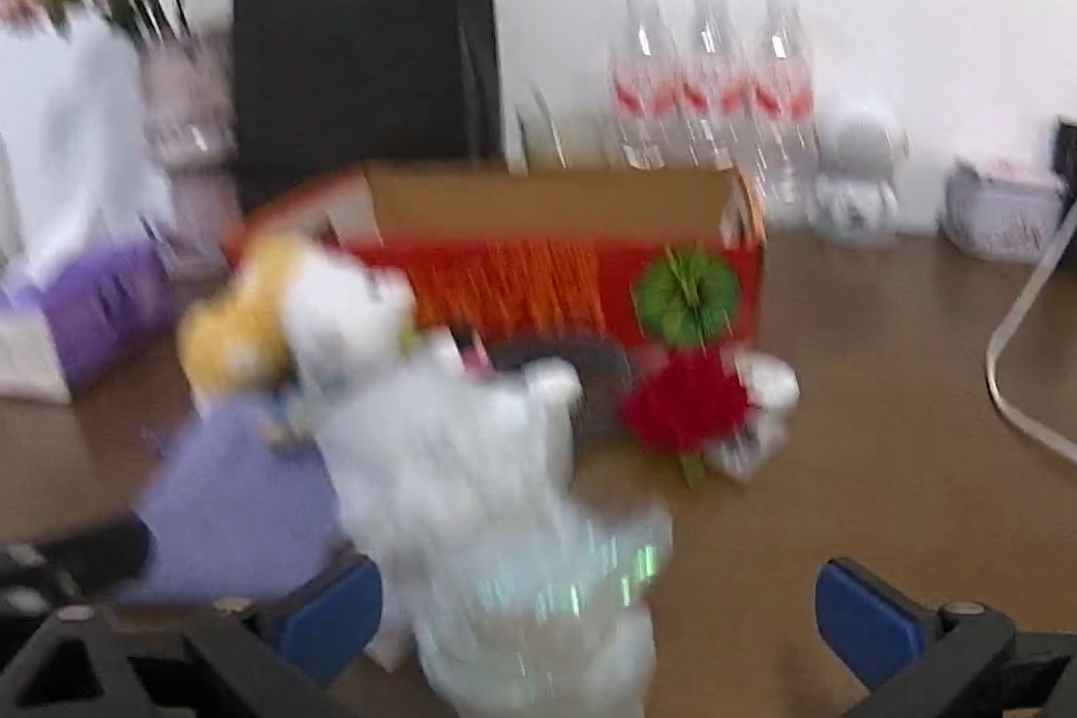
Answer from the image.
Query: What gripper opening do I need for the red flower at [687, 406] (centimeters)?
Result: 5.3 centimeters.
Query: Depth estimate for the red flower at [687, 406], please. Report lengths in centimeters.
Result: 30.7 centimeters.
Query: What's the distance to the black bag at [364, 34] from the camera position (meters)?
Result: 0.562 meters.
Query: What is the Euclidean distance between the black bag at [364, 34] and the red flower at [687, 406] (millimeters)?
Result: 484 millimeters.
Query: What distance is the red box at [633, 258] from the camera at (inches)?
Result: 15.0 inches.
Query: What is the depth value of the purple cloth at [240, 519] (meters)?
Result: 0.267 meters.
